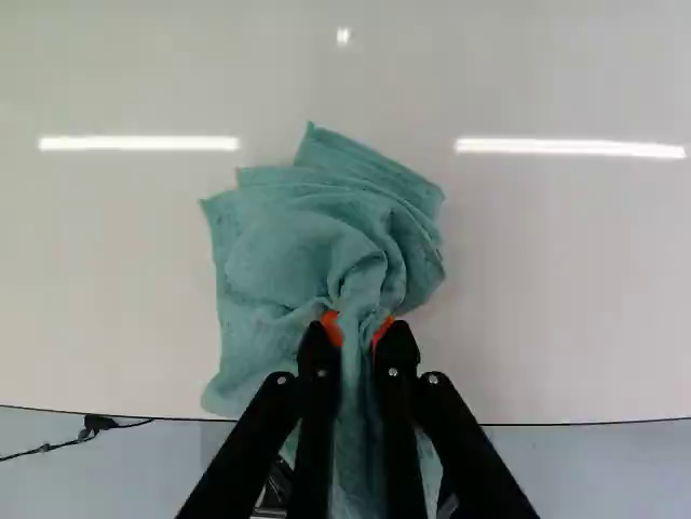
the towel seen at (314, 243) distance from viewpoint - 6 in
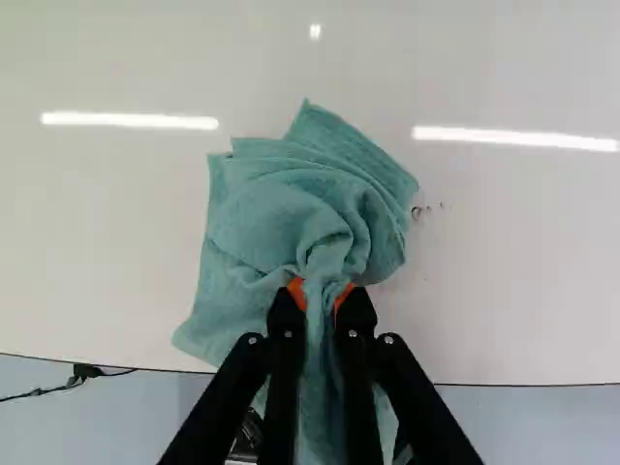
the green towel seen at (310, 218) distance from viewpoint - 6 in
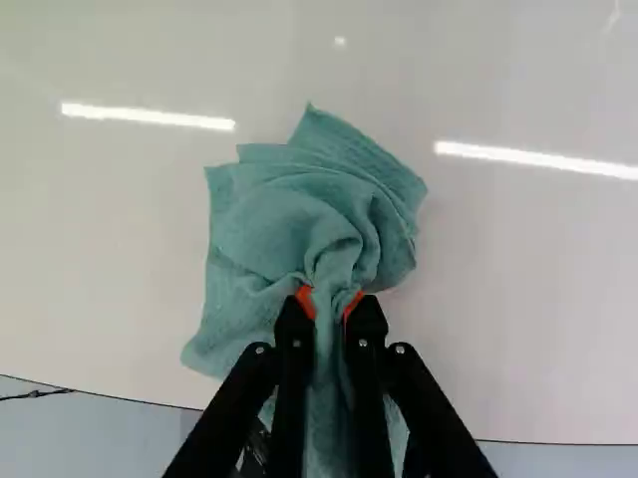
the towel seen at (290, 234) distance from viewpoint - 6 in
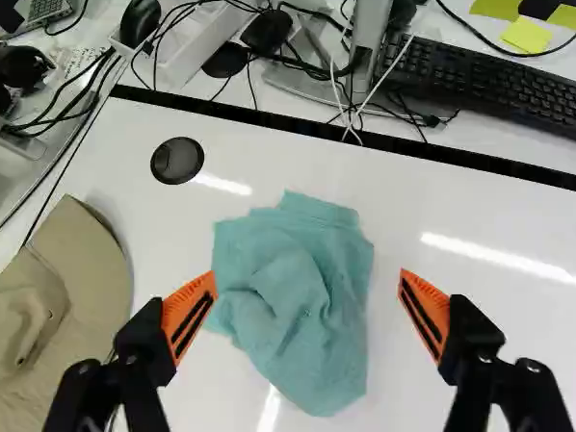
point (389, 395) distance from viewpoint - 10 in
